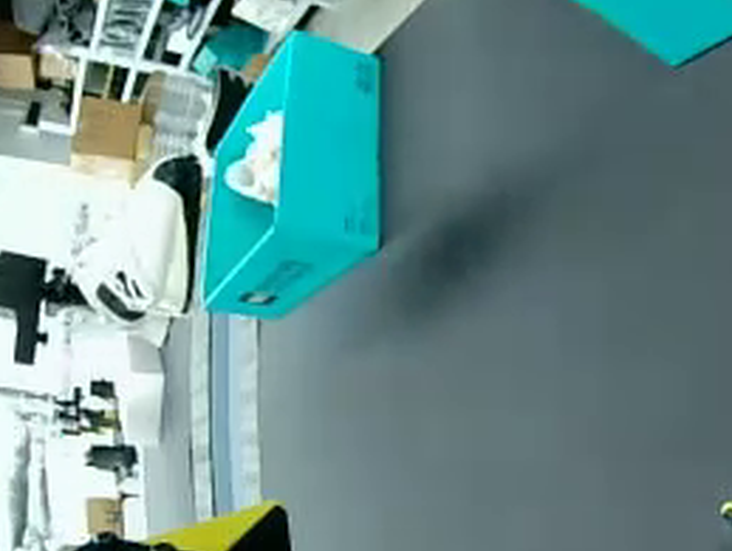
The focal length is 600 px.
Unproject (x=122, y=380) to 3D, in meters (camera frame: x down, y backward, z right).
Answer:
(0.396, -2.212, -0.987)

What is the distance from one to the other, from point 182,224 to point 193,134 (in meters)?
2.777

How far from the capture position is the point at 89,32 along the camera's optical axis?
3.575m

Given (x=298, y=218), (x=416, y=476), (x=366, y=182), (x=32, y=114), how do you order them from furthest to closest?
(x=32, y=114) → (x=366, y=182) → (x=298, y=218) → (x=416, y=476)

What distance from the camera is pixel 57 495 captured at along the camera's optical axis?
3.918 m

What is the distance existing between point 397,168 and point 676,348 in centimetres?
45.0

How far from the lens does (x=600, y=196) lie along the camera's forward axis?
0.433 meters

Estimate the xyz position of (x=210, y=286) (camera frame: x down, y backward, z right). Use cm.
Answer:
(1.7, -99.2, -26.7)

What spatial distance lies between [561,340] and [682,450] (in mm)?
140

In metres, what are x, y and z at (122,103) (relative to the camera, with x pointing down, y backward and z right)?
(-0.894, -2.881, -1.324)

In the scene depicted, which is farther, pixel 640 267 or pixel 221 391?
pixel 221 391

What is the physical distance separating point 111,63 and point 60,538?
3.471 meters

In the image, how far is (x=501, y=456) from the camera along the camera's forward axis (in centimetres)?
49.3

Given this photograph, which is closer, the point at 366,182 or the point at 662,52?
the point at 662,52

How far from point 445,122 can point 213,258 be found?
0.522 metres

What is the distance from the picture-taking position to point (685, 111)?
370 millimetres

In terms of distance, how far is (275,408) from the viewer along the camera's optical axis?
1.004 meters

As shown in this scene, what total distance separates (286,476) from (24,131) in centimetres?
501.8

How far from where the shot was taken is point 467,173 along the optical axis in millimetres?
596

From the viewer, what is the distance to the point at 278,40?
3.796 m

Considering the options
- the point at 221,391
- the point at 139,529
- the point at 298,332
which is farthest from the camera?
the point at 139,529

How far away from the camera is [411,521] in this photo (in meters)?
0.605

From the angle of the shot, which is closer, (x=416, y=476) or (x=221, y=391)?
(x=416, y=476)
